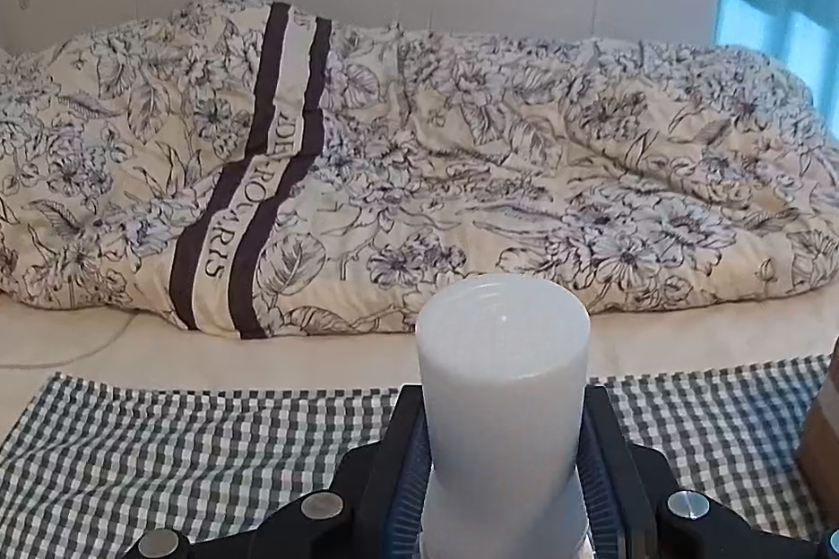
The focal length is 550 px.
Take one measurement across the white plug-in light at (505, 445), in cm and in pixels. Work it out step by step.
Real size ≈ 2.8 cm
Edges: (430, 448), (578, 444)
Size in pixels = √((578 - 430)² + (448 - 444)²) = 148 px
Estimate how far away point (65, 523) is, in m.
0.347
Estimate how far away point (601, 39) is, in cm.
98.2
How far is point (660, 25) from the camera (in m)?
1.275
